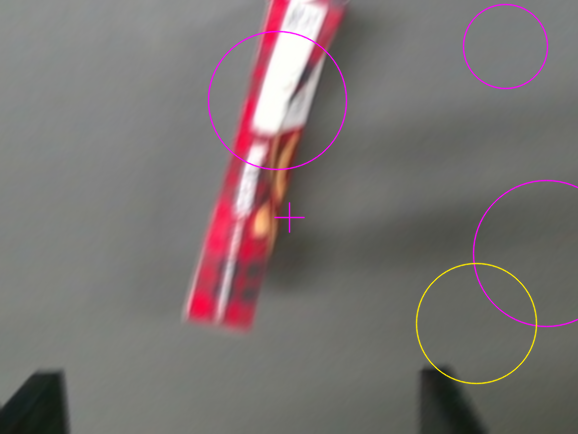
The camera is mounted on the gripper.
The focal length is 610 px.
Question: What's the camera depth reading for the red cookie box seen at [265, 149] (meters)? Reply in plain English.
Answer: 0.334m.

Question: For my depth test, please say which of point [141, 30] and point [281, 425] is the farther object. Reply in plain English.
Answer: I'd go with point [281, 425].

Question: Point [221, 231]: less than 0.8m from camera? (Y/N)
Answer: Y.

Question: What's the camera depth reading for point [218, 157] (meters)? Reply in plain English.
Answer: 0.444m, roughly.

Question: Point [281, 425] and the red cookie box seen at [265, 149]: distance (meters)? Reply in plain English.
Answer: My estimate is 0.274m.

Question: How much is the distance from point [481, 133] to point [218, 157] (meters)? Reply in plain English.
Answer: Looks like 0.191m.

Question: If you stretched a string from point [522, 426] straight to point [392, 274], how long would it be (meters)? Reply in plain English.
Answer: Around 0.173m.

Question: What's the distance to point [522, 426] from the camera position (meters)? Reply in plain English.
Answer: The depth is 0.507m.

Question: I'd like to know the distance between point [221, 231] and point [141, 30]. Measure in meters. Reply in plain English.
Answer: Looks like 0.166m.

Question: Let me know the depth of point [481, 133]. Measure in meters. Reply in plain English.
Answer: 0.434m, roughly.

